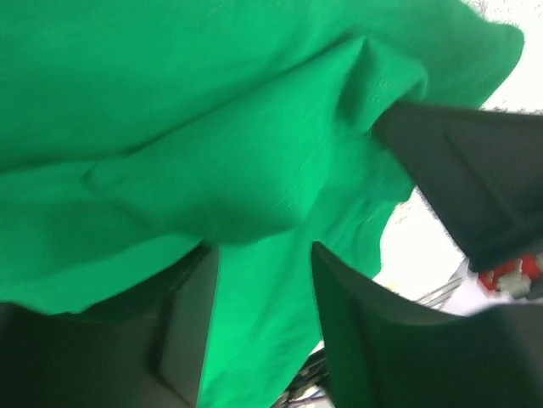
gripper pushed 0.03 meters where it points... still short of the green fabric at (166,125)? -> No.
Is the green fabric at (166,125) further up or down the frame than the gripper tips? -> Up.
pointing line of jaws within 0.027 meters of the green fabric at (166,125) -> No.
